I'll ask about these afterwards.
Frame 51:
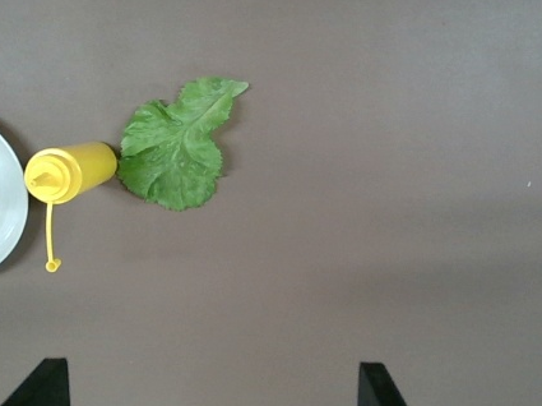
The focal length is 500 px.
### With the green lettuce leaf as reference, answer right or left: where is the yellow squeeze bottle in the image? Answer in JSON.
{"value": "left"}

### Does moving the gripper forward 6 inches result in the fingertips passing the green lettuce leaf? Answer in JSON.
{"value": false}

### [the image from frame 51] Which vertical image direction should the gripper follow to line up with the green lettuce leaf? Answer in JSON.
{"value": "up"}

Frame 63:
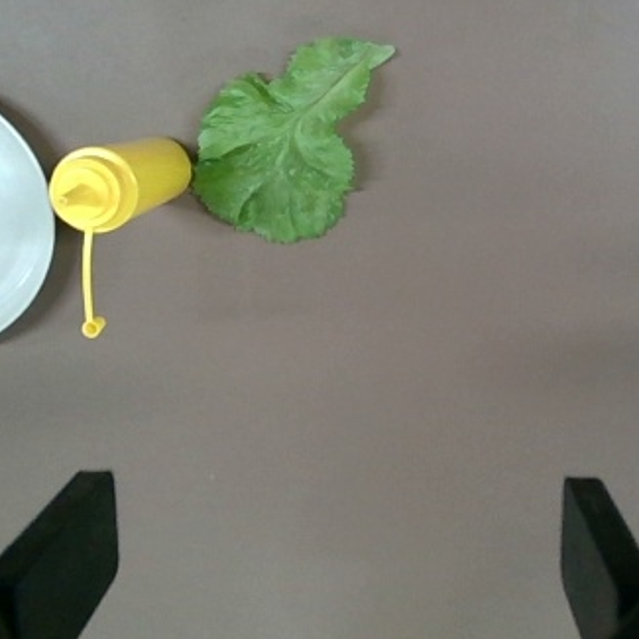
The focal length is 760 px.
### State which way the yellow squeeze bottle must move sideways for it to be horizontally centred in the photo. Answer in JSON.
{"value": "right"}

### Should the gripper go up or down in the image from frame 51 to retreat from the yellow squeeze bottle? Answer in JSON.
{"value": "down"}

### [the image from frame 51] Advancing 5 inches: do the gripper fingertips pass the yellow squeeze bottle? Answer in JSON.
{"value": false}

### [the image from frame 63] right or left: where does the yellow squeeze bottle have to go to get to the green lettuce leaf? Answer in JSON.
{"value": "right"}

